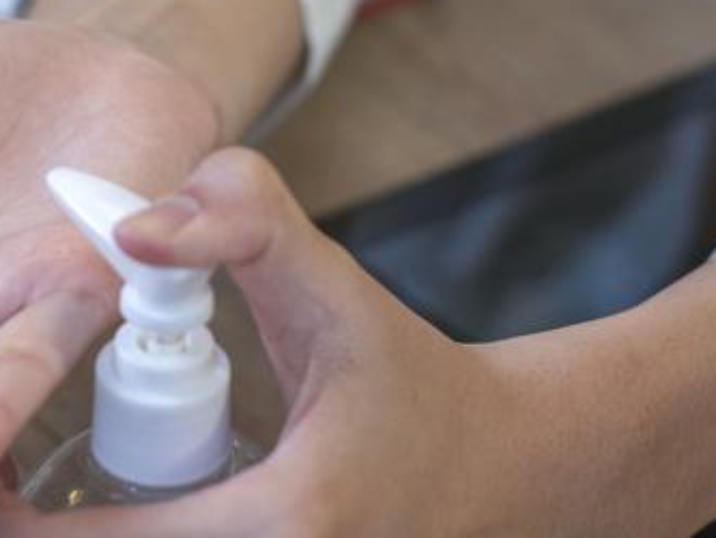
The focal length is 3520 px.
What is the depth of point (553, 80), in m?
0.98
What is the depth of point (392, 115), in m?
0.97
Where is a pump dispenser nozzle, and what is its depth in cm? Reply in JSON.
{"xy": [151, 354], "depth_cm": 69.1}
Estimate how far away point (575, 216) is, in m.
0.93
